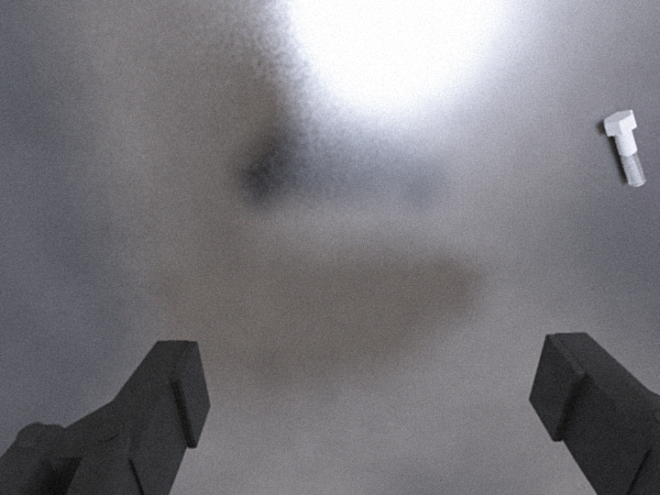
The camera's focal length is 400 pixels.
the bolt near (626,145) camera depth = 0.157 m
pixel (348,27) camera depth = 0.144 m
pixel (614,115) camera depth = 0.157 m
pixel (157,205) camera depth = 0.172 m
